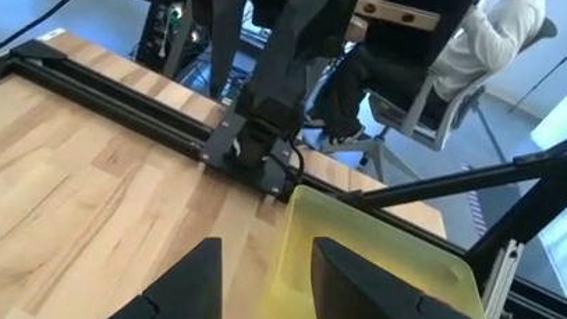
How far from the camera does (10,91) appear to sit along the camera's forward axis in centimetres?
58.8

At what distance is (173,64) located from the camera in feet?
6.301

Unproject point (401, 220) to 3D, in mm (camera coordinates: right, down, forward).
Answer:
(178, 95, 713)

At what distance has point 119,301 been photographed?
415 mm

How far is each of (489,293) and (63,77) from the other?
669mm

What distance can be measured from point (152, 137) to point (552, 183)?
0.523 meters

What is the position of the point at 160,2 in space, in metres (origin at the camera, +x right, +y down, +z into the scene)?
(-0.074, -0.094, 0.266)

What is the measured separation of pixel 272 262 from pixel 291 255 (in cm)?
3.3

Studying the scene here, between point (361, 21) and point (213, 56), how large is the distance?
93mm

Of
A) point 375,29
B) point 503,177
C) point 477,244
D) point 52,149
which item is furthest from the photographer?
point 477,244

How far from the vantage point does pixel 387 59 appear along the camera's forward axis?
267mm

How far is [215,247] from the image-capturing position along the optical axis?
0.316ft

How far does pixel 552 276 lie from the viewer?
2.684 m

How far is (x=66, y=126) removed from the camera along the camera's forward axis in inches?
22.95

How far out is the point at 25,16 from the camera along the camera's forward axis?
2.500m

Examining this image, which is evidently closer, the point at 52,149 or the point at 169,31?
the point at 52,149

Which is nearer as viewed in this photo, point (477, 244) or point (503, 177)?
point (503, 177)

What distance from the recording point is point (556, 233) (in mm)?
3156

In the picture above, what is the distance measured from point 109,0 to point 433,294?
3.229 metres

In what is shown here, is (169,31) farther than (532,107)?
No

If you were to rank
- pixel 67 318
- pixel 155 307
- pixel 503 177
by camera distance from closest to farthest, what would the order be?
pixel 155 307
pixel 67 318
pixel 503 177

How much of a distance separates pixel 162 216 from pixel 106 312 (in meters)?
0.153

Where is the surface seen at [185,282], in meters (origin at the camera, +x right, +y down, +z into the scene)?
(-0.017, 0.022, 0.077)
